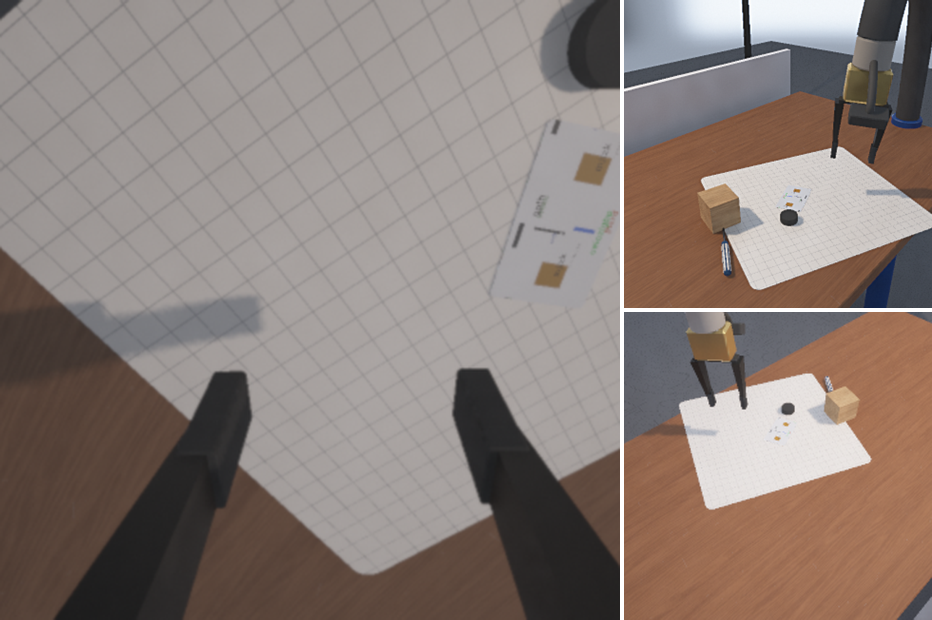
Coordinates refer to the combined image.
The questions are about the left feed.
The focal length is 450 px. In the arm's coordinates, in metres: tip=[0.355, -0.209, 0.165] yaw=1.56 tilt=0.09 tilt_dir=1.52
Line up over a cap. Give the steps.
Cap: at (619, 42)
Where the gripper would land: (335, 289)
Error right in the image ≈ 0.112 m
Error up in the image ≈ 0.104 m
Image right, in the arm's axes = (cos(yaw), sin(yaw)) = (cos(1.56), sin(1.56)) = (0.011, 1.000)
Image up, in the arm's axes = (-sin(yaw), cos(yaw)) = (-1.000, 0.011)
Move = error right × image right + error up × image up = 0.112 × (0.011, 1.000) + 0.104 × (-1.000, 0.011) = (-0.103, 0.113) m
New position = tip + move = (0.355, -0.209) + (-0.103, 0.113) = (0.252, -0.096) m
Distance to move = √((-0.103)² + 0.113²) = 0.153 m
Already lined up (within 0.02 m)? 0.153 ≥ 0.02, so no
